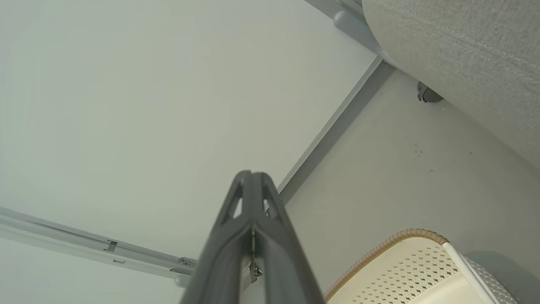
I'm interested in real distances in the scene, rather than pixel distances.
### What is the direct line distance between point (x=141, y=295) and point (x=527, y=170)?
Roughly 38.7 inches.

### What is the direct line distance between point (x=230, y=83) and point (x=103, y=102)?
Roughly 13.3 inches.

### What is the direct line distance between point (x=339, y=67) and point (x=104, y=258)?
Roughly 35.6 inches.

